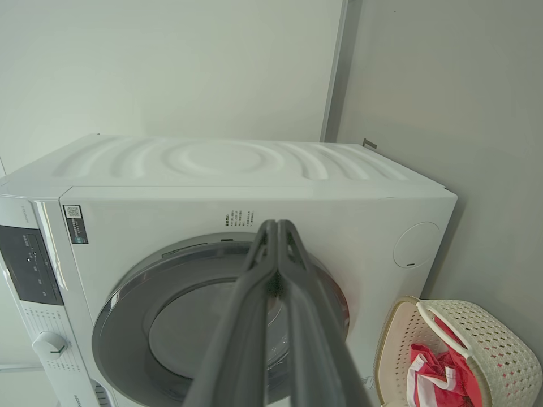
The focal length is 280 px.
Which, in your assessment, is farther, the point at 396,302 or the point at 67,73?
the point at 67,73

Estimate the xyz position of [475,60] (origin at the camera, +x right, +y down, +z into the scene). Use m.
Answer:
(0.394, -0.275, 0.546)

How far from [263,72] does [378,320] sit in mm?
806

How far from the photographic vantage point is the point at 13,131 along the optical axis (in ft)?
2.933

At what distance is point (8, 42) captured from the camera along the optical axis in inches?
31.85

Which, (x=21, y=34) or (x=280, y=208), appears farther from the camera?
(x=21, y=34)

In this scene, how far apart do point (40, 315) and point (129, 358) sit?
198 millimetres

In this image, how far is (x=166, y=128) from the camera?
96.4cm

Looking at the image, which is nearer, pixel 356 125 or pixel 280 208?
pixel 280 208

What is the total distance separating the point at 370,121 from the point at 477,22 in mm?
424

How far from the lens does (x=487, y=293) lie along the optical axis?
47.8 cm

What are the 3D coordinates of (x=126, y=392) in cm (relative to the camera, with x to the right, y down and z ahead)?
(-28.5, 36.9, 50.1)

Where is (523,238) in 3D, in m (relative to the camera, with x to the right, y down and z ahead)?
(0.398, 0.055, 0.427)

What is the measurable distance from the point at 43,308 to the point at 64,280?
116 mm

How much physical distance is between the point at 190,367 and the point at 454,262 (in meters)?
0.591

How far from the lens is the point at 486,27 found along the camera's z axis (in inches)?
20.57

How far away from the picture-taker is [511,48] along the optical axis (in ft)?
1.562

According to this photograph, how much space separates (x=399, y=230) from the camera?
47.0cm

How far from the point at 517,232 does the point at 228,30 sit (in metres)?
0.903

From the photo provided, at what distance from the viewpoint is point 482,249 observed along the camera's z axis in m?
0.499

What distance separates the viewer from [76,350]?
520 mm

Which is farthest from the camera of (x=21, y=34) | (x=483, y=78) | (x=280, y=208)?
(x=21, y=34)

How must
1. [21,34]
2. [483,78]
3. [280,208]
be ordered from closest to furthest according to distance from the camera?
[280,208]
[483,78]
[21,34]
